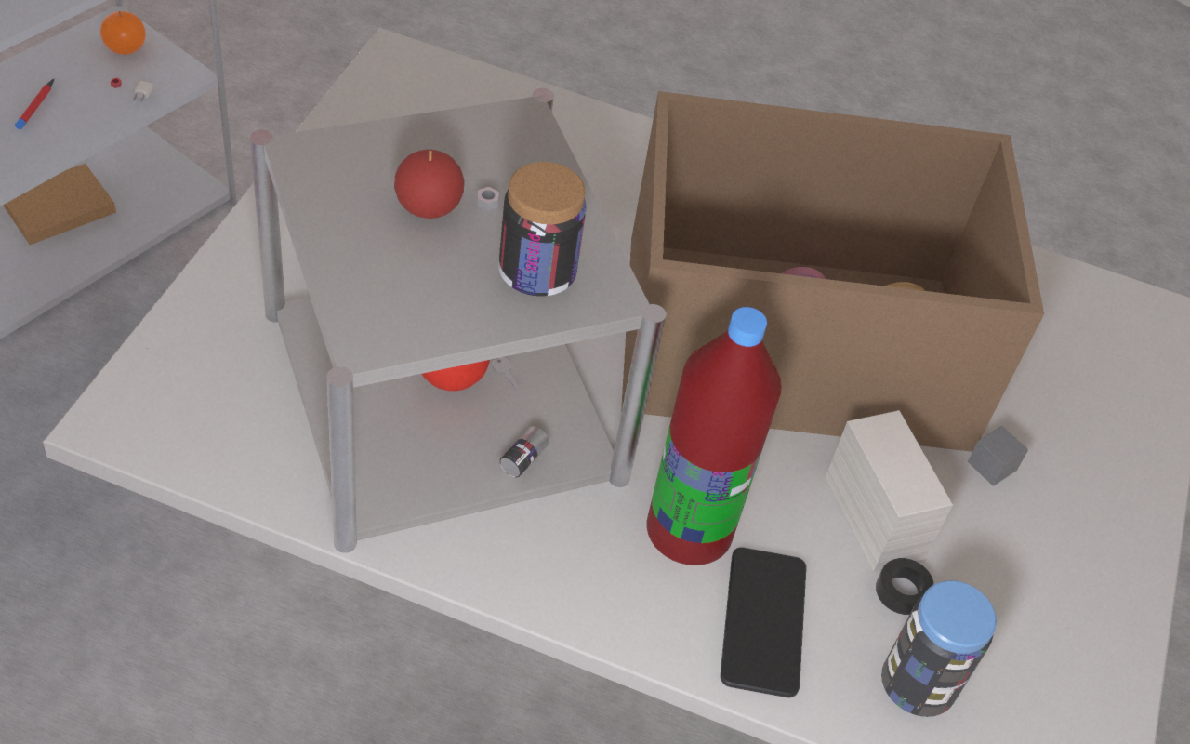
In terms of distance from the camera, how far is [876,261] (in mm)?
1722

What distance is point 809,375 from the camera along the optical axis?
4.930 ft

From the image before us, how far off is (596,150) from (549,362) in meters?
0.367

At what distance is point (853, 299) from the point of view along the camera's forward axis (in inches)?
55.71

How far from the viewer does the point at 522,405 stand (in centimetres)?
153.2

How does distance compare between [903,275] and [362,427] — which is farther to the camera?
[903,275]

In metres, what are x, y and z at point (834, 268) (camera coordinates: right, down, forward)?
(0.280, -0.121, 1.734)

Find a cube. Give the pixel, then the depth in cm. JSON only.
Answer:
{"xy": [998, 455], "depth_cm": 153.4}

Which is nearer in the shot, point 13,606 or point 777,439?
point 777,439

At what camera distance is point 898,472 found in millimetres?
1428

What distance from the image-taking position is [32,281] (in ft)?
8.430

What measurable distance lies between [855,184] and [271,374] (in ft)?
2.182

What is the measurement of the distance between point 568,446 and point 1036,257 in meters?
0.663

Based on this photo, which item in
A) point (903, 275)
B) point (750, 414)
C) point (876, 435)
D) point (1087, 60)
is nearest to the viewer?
point (750, 414)

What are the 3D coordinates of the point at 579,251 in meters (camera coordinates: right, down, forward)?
(-0.013, -0.106, 1.303)

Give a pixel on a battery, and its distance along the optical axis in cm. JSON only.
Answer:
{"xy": [524, 451], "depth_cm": 146.3}

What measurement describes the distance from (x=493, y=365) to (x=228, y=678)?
0.857 metres

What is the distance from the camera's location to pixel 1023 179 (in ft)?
10.043

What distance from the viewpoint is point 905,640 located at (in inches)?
52.03
